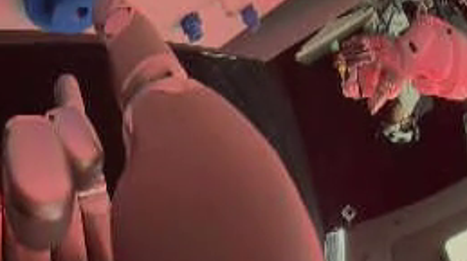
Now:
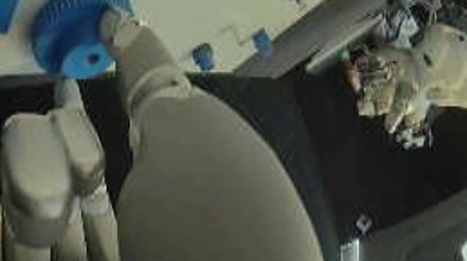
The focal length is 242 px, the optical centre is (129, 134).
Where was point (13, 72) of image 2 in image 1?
[3, 26]
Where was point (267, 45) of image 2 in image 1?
[256, 22]
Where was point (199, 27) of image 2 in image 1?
out of view
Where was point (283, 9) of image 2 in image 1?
out of view
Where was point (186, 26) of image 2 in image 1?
out of view
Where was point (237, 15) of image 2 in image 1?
out of view
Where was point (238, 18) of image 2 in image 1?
out of view
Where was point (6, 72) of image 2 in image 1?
out of view
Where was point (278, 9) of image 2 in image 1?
out of view
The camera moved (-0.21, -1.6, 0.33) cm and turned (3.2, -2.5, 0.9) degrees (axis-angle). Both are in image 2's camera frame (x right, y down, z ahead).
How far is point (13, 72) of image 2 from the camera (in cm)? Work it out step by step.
Match in image 1: (3, 26)
Lens distortion: too large to triangulate
Estimated depth: about 15.2 cm
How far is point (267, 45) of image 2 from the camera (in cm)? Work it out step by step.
Match in image 1: (256, 22)
Lens distortion: too large to triangulate
Estimated depth: about 25.6 cm
